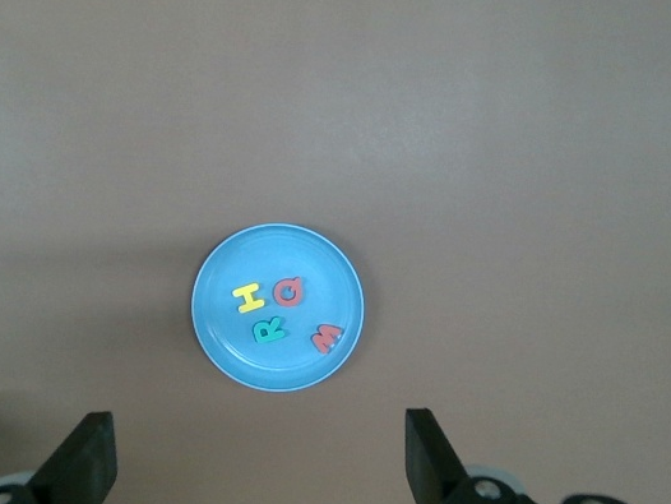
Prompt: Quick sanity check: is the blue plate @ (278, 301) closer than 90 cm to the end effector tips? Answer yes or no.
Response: Yes

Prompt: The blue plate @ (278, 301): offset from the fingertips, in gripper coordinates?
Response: 0.3 cm to the left, 6.4 cm down, 41.2 cm forward

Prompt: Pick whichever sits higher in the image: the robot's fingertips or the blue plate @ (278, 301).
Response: The blue plate @ (278, 301)

